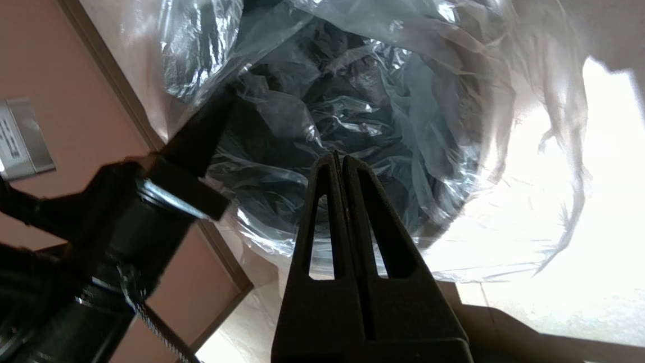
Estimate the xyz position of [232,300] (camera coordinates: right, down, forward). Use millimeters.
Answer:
(-236, 309, 938)

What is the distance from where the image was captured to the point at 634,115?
0.353 meters

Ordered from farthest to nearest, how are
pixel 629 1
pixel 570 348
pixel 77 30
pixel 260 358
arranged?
pixel 260 358
pixel 77 30
pixel 570 348
pixel 629 1

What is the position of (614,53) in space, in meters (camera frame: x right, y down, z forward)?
(0.270, -0.118, 0.337)

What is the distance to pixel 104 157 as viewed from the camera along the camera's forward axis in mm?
753

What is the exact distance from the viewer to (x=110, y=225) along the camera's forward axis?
0.701ft

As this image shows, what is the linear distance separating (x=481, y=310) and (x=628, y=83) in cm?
39.1

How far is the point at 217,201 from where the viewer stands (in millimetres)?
225

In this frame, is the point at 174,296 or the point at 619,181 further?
the point at 174,296

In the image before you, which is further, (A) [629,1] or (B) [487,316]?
(B) [487,316]

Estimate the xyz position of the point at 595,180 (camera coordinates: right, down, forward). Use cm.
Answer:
(30.0, -0.1, 40.1)

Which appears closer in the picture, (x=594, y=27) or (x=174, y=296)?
(x=594, y=27)

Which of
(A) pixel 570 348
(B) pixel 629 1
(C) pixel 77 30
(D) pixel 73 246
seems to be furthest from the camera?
(C) pixel 77 30

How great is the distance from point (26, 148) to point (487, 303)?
605 mm

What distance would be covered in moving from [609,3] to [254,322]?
1.030 m

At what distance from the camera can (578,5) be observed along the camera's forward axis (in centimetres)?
33.2

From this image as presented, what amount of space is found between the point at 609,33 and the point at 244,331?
1107 millimetres

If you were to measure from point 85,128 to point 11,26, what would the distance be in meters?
0.214

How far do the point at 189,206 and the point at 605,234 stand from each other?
1.517ft

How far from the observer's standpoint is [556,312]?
1.699ft

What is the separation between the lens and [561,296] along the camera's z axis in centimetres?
50.0

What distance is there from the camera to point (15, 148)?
193 mm

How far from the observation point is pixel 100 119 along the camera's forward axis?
752mm
